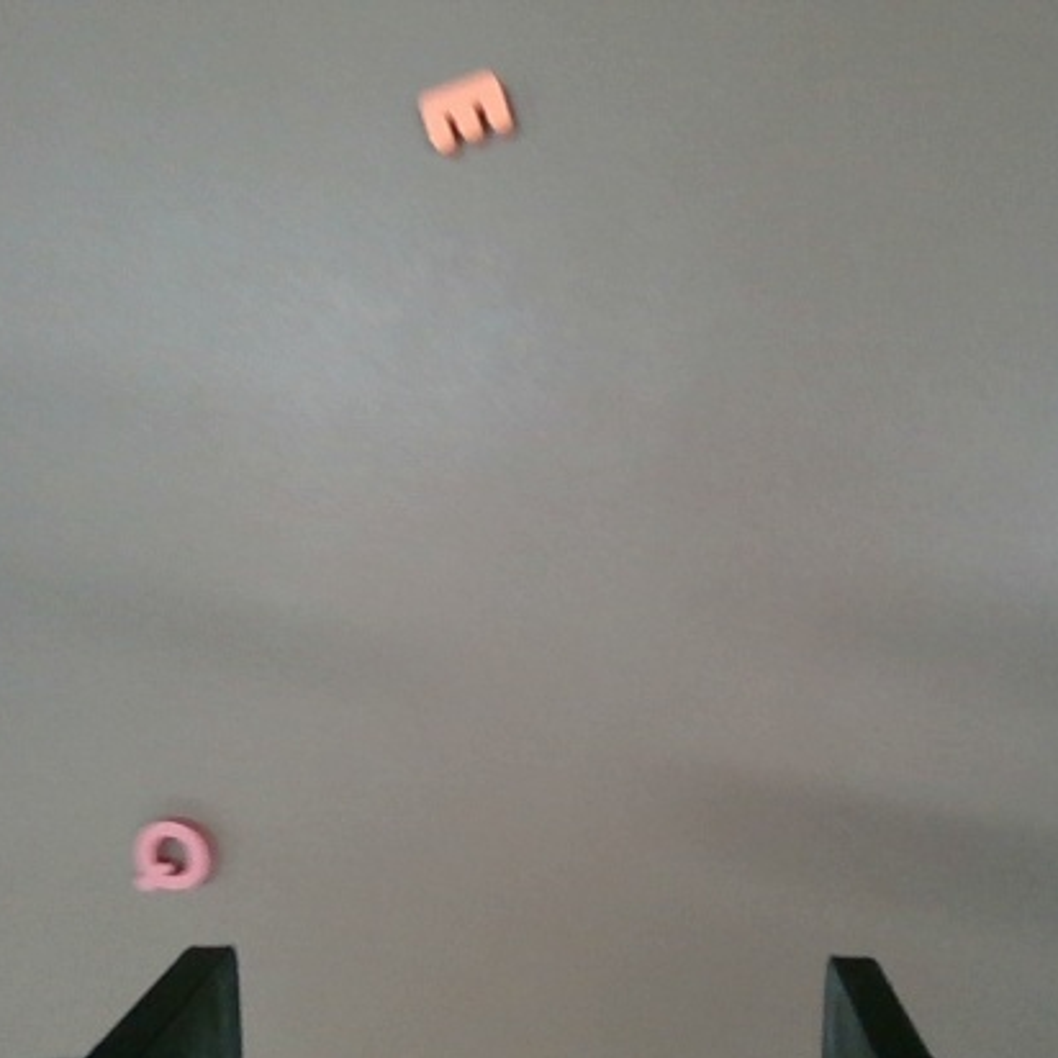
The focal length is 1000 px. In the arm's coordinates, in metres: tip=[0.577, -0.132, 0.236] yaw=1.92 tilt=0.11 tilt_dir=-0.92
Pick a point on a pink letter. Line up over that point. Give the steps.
Pink letter: pixel (170, 856)
Going straight down, the gripper lands at: (635, 703)
Gap right in the picture ≈ -0.211 m
Gap up in the picture ≈ -0.070 m
Picture right, in the arm's axes = (cos(yaw), sin(yaw)) = (cos(1.92), sin(1.92)) = (-0.342, 0.940)
Picture up, in the arm's axes = (-sin(yaw), cos(yaw)) = (-0.940, -0.342)
Move = gap right × picture right + gap up × picture up = -0.211 × (-0.342, 0.940) + (-0.070) × (-0.940, -0.342) = (0.138, -0.174) m
New position = tip + move = (0.577, -0.132) + (0.138, -0.174) = (0.715, -0.306) m
Length of the move = √(0.138² + (-0.174)²) = 0.222 m
Lined up before the move (within 0.02 m)? 0.222 ≥ 0.02, so no
